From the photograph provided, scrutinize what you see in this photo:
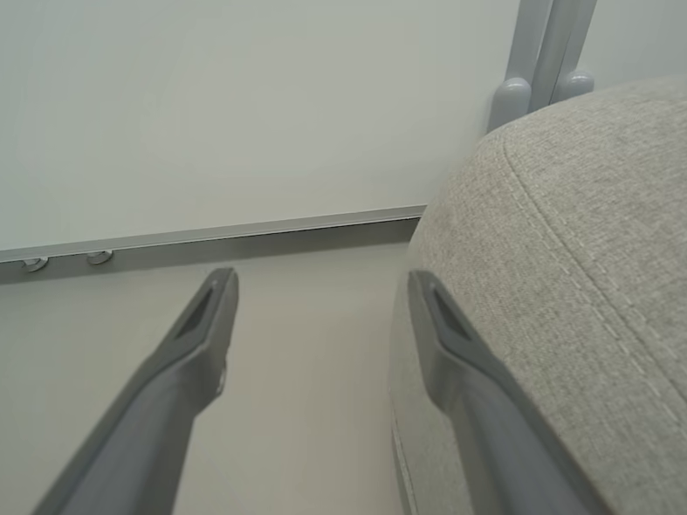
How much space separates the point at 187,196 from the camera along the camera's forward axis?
508 millimetres

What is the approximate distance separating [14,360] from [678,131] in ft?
2.151

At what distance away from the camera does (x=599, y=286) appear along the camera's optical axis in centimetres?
13.7

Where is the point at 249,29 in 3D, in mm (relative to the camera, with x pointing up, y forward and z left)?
(215, 390, 88)

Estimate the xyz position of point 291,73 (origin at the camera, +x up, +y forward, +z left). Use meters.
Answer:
(0.185, 0.423, 0.052)

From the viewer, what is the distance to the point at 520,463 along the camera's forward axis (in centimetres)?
6.5

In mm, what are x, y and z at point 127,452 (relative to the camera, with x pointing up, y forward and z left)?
(-29, 61, 32)

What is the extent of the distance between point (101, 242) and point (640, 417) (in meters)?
0.583

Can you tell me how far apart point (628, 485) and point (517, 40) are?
434mm

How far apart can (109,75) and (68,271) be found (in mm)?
346

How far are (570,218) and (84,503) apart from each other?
0.523 ft

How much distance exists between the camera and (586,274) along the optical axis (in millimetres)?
141

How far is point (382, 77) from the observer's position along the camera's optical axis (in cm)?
43.9

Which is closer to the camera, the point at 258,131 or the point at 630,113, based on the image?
the point at 630,113

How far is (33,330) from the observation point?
53.2cm

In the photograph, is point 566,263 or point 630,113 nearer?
point 566,263

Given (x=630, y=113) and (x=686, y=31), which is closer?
(x=630, y=113)

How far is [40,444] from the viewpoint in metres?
0.424

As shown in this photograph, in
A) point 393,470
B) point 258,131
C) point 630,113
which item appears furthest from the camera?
point 258,131

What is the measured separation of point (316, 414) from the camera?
444 millimetres

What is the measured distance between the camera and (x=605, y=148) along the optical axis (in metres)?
0.169

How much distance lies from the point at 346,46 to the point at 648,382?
1.275 ft

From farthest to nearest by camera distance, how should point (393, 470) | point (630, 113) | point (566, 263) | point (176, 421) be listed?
1. point (393, 470)
2. point (630, 113)
3. point (566, 263)
4. point (176, 421)
